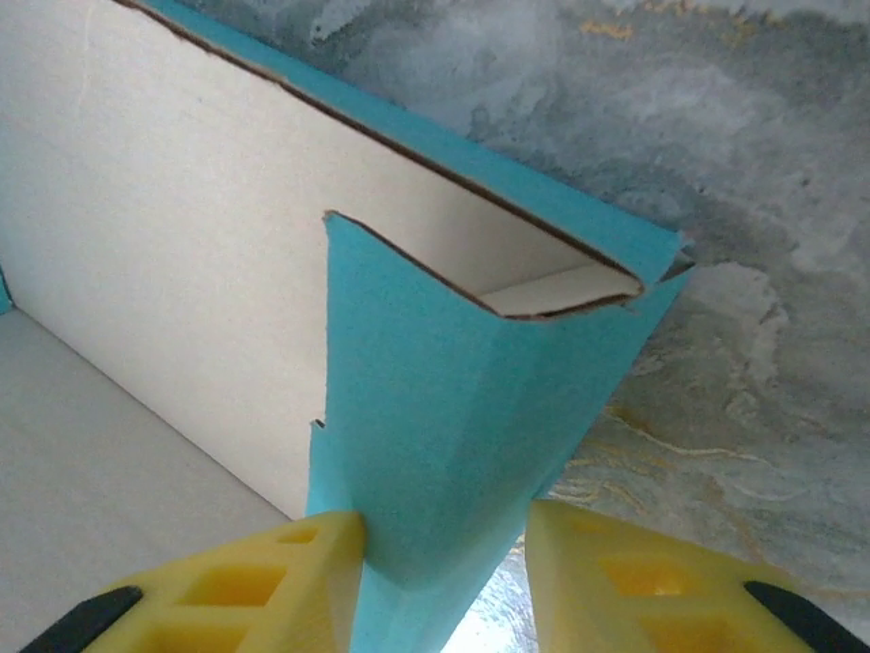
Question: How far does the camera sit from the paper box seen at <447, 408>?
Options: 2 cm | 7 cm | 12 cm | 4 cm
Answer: 7 cm

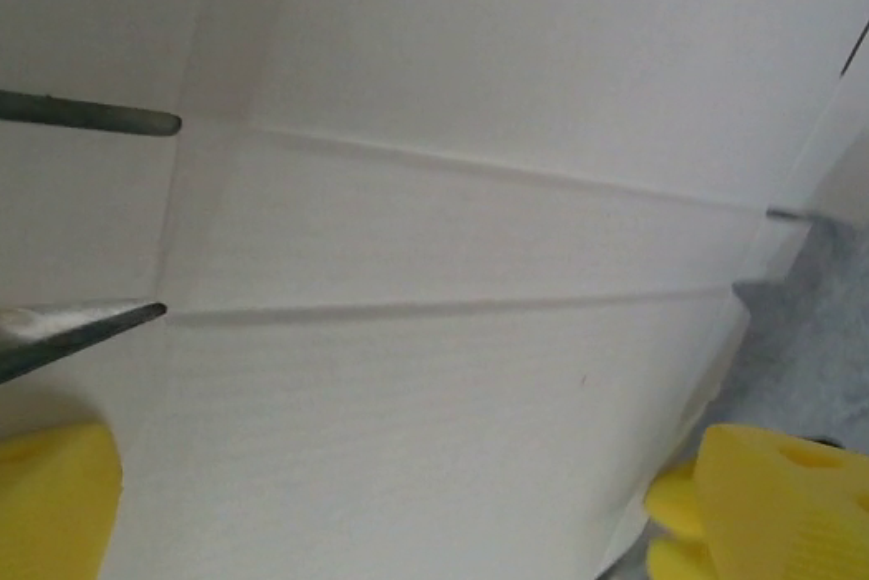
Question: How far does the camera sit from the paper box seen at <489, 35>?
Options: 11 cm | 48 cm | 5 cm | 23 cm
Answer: 11 cm

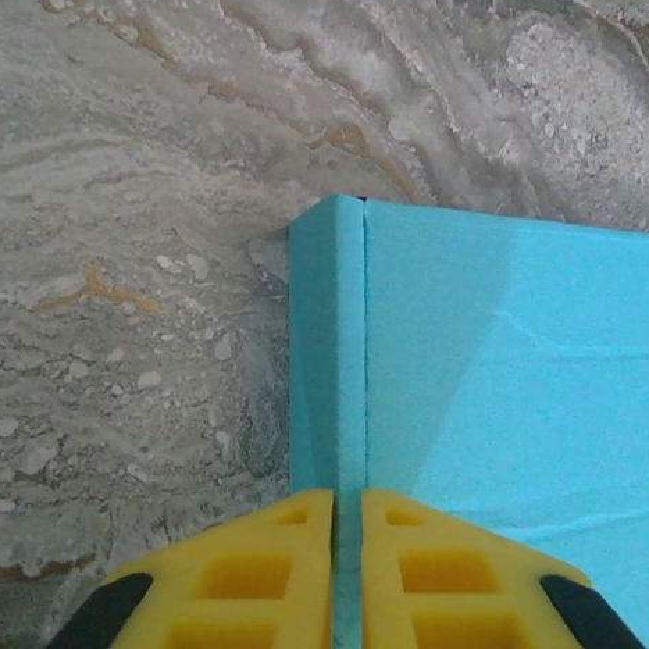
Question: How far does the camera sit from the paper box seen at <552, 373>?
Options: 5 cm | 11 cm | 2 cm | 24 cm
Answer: 11 cm

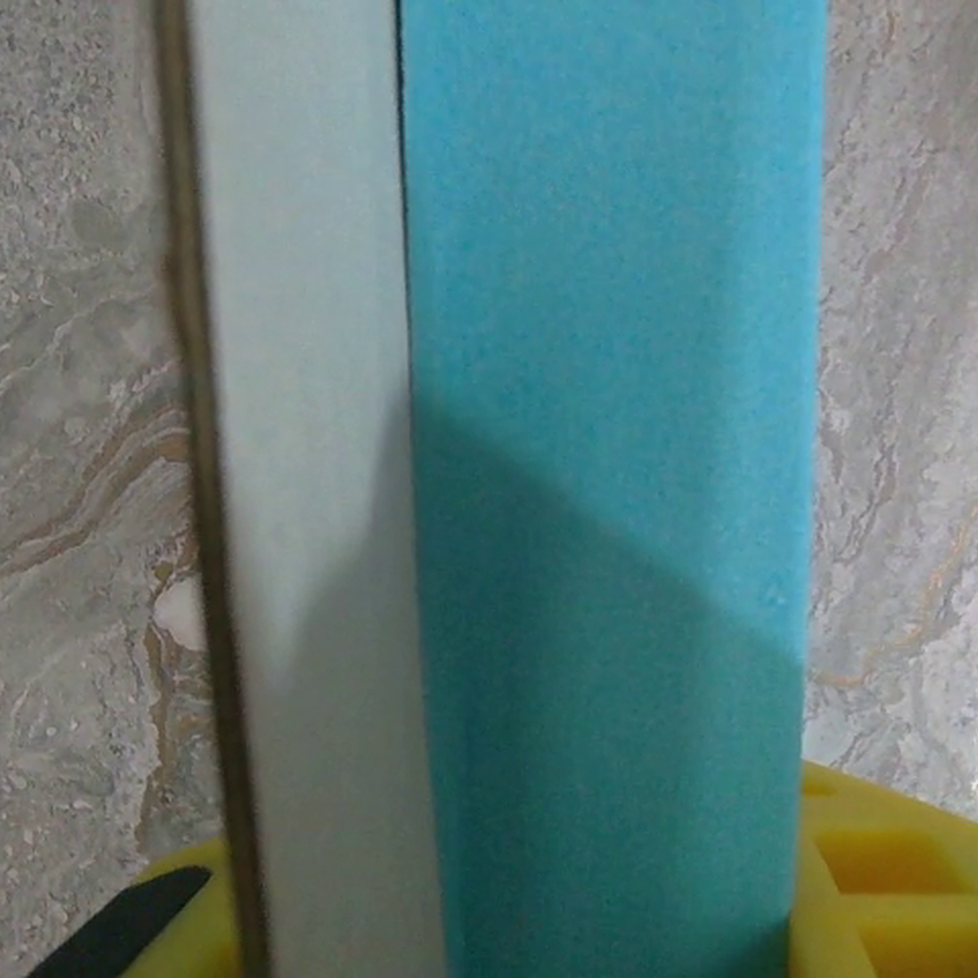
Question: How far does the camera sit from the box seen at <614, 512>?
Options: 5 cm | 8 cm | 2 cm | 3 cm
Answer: 5 cm

